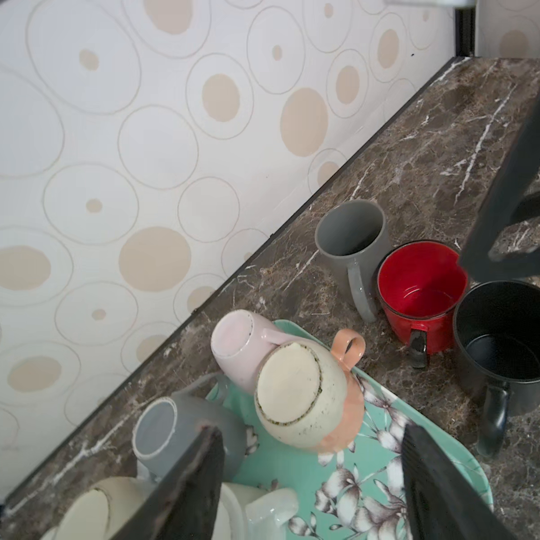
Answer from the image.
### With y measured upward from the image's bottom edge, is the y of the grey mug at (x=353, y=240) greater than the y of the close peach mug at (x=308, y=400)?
yes

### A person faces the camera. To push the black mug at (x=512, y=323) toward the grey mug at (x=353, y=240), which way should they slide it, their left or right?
right

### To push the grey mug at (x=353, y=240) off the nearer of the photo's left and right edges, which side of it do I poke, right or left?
left

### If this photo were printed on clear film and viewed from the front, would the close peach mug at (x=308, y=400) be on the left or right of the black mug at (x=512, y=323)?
left

